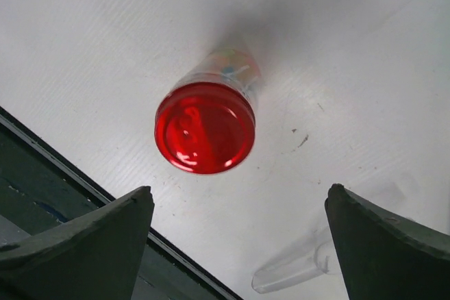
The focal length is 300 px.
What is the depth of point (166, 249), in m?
0.42
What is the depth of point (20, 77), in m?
0.31
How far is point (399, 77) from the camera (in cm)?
27.7
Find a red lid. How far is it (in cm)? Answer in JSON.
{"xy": [204, 118], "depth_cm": 17.5}
